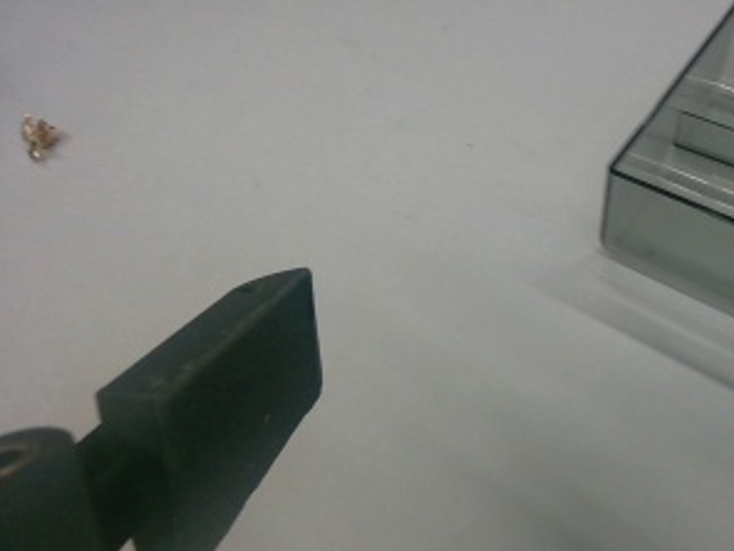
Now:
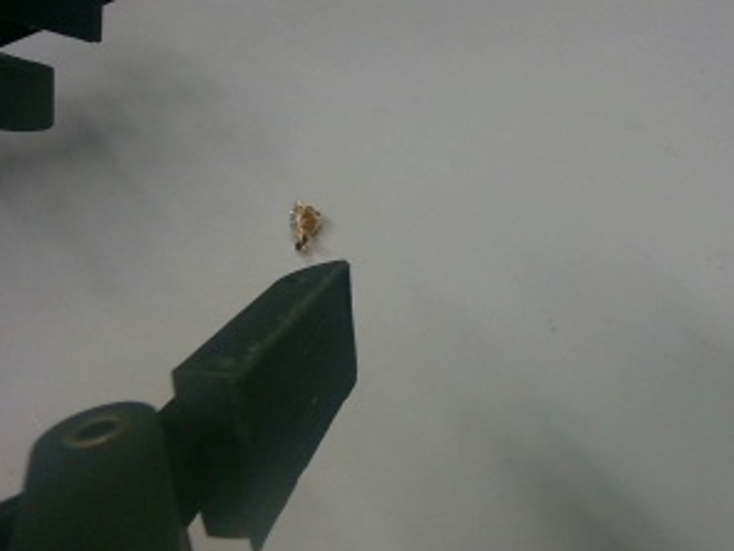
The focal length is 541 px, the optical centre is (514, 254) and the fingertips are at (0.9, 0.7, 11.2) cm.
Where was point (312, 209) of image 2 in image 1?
[45, 123]
